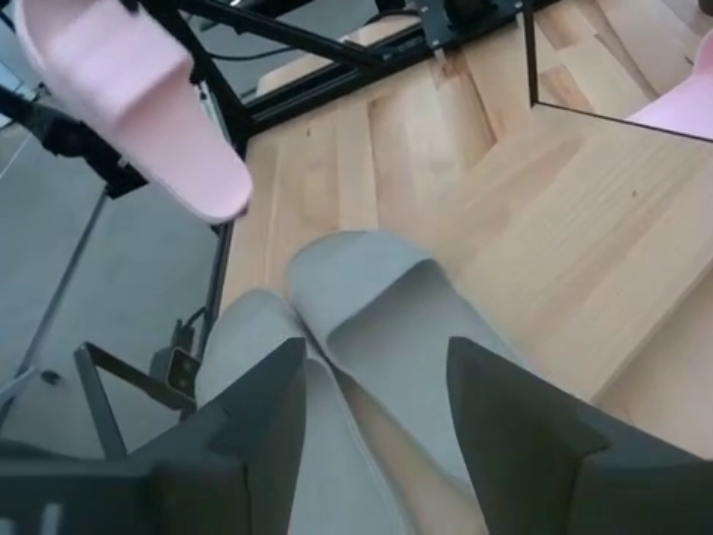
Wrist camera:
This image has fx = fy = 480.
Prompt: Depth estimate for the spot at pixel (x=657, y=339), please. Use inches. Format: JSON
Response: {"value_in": 13.0}

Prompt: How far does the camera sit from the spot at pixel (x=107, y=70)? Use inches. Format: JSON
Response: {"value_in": 14.3}

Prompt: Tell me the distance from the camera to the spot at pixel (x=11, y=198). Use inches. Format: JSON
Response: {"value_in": 147.0}

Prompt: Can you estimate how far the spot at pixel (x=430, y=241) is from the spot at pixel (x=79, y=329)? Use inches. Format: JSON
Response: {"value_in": 90.3}

